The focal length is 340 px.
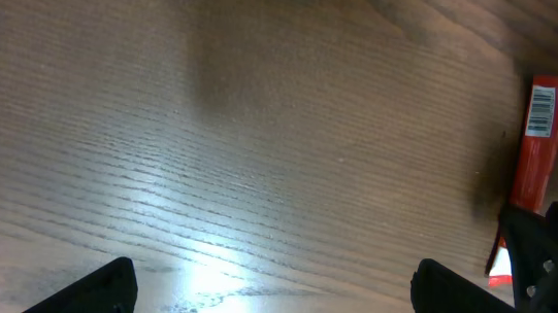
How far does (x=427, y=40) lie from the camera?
20.9 centimetres

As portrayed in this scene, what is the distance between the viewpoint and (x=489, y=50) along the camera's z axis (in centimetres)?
21.7

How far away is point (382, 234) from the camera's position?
0.779 ft

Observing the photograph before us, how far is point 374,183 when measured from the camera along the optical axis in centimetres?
22.7

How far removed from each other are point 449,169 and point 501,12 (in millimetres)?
104

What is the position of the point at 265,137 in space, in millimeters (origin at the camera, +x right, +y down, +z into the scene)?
(-8, -12, 207)

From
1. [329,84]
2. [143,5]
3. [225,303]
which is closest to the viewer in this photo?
[143,5]

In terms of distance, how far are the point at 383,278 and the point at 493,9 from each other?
19.4cm

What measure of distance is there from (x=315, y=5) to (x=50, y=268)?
0.228 m

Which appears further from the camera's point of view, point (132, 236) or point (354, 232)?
point (354, 232)

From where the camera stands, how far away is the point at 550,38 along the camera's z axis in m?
0.222

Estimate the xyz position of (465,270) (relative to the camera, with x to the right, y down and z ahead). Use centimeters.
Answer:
(14.3, 8.7, 25.7)

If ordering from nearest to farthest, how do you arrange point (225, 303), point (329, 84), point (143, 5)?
point (143, 5) < point (329, 84) < point (225, 303)

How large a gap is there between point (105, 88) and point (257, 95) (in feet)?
0.281

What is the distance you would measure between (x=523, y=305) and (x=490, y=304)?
0.571 feet

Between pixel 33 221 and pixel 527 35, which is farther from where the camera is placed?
pixel 527 35

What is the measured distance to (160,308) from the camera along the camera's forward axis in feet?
0.735

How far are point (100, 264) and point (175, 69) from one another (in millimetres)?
132

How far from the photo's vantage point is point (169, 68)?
18.9 cm

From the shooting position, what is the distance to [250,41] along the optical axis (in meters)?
0.192

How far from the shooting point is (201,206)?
21.1 centimetres

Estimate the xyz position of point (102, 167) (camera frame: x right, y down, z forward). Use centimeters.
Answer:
(-10.5, 0.6, 19.5)

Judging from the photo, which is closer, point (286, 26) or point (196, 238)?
point (286, 26)
